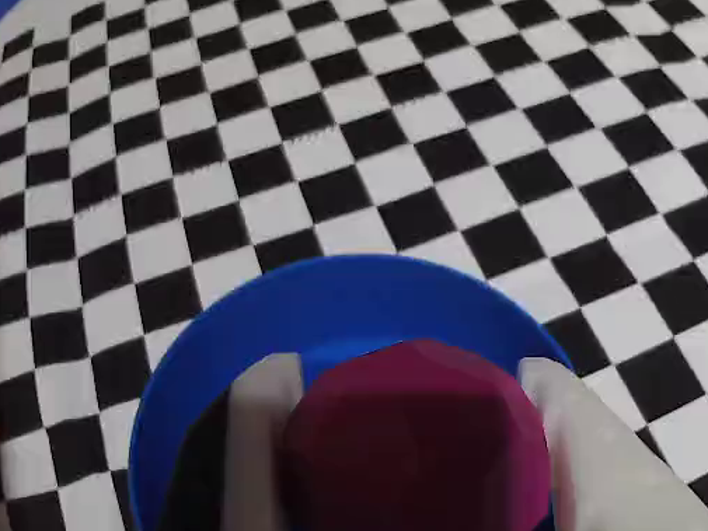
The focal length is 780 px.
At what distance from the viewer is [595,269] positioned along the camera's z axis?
8.64 inches

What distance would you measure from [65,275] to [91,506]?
86mm

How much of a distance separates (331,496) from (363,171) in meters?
0.171

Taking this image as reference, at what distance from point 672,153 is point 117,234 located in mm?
192

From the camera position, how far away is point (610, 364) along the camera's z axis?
201 mm

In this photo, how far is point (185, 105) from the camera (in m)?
0.288

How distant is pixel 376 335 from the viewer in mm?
211

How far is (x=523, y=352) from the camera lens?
0.178 metres

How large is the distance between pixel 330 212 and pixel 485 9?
11.9 centimetres

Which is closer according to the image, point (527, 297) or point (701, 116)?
point (527, 297)

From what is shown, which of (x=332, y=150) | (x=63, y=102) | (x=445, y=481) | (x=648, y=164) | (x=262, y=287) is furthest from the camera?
(x=63, y=102)

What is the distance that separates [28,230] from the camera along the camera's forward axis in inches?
10.34

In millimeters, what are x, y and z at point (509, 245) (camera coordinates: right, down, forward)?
(47, -6, 229)

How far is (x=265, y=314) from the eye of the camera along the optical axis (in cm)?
19.5

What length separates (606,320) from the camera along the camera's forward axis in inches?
8.25

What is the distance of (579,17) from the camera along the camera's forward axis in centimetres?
28.7

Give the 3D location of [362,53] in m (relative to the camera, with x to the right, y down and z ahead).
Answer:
(0.002, -0.082, 0.291)

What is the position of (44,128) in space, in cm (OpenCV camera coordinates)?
(-13.6, -5.7, 29.7)

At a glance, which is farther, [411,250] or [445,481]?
[411,250]

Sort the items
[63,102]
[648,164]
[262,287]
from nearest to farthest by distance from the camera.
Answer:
[262,287] < [648,164] < [63,102]

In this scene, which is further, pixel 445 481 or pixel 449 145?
pixel 449 145

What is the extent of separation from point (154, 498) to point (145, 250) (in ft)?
0.347

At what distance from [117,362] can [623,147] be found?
0.587 ft
